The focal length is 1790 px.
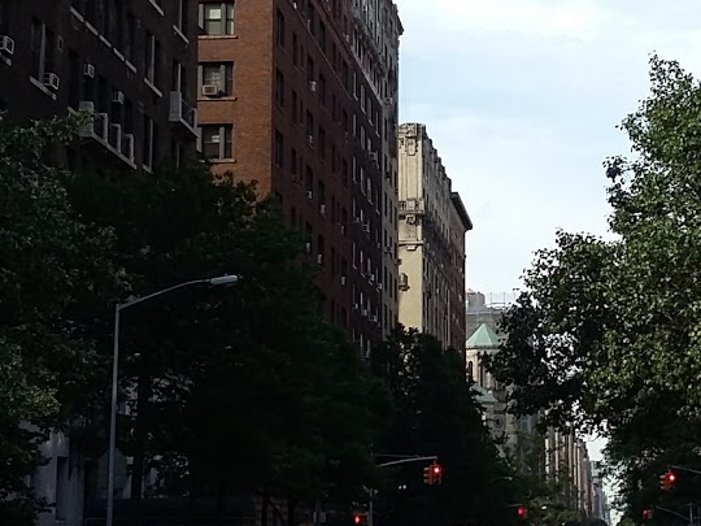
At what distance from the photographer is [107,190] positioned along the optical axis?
49.6 m

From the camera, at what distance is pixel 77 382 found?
37003mm

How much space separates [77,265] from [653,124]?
11235 millimetres

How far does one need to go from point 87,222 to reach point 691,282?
2045cm

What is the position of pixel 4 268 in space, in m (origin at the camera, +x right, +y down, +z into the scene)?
(-5.55, 0.08, 29.52)

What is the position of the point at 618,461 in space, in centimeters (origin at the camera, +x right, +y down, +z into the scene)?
(1186, 881, 7846)

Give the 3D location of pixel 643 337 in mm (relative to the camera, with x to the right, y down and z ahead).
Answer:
(5440, 1380, 32899)

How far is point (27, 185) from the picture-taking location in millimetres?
30320

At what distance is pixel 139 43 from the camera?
6324 cm

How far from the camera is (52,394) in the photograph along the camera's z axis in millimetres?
28293

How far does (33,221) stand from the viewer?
29.8 m

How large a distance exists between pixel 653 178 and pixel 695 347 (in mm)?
4602

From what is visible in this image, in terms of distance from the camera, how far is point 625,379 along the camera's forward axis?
32.8 metres

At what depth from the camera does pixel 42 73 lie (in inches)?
2093

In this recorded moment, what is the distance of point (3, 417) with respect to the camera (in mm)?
28546
